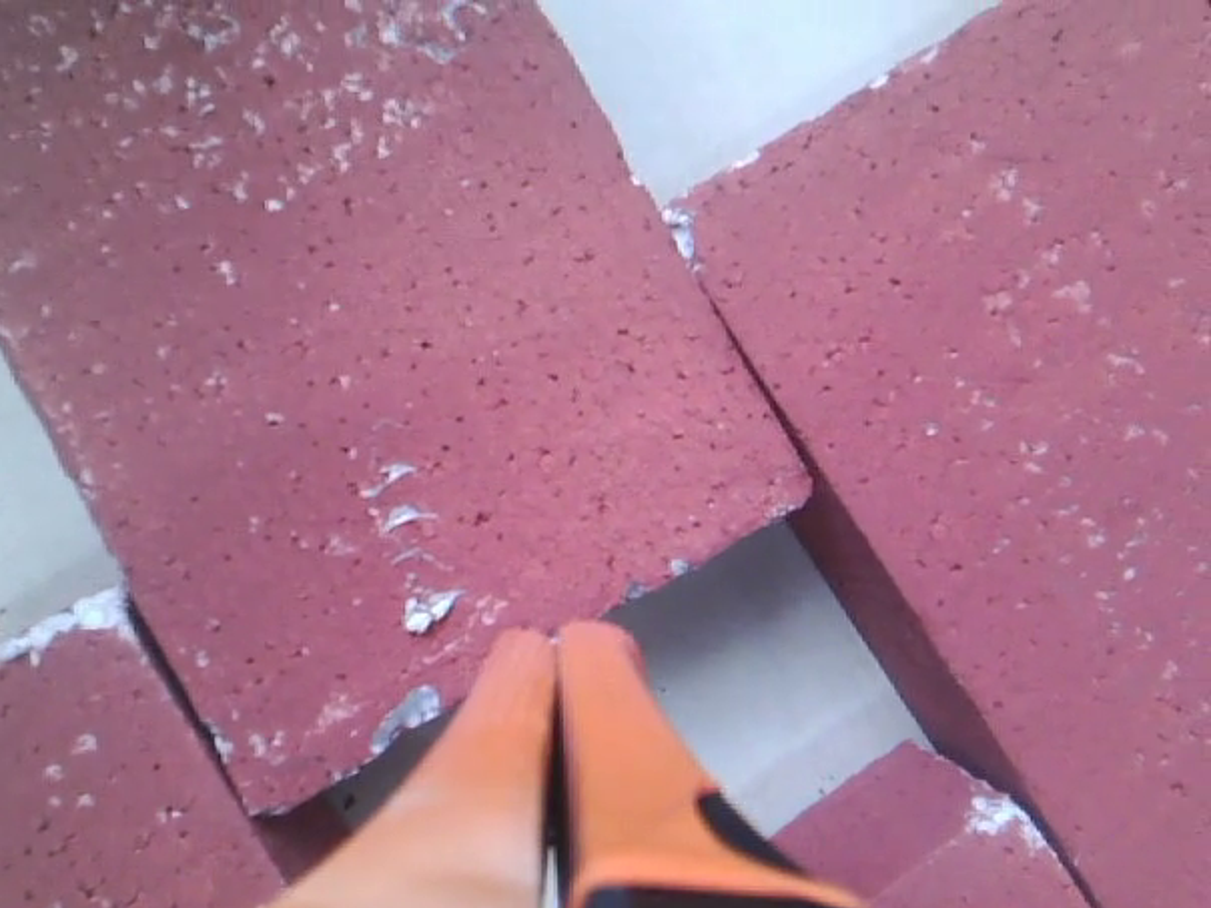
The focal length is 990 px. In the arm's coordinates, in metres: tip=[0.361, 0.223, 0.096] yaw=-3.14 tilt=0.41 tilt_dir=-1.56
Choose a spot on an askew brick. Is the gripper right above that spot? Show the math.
Askew brick: pixel (361, 341)
Spot straight below the gripper: (558, 627)
Error right in the picture ≈ -0.038 m
Error up in the picture ≈ 0.052 m
Picture right, in the arm's axes = (cos(yaw), sin(yaw)) = (cos(-3.14), sin(-3.14)) = (-1.000, -0.002)
Picture up, in the arm's axes = (-sin(yaw), cos(yaw)) = (0.002, -1.000)
Move = error right × picture right + error up × picture up = -0.038 × (-1.000, -0.002) + 0.052 × (0.002, -1.000) = (0.038, -0.052) m
New position = tip + move = (0.361, 0.223) + (0.038, -0.052) = (0.399, 0.171) m
Distance to move = √(0.038² + (-0.052)²) = 0.064 m
Lined up (within 0.02 m)? 0.064 ≥ 0.02, so no
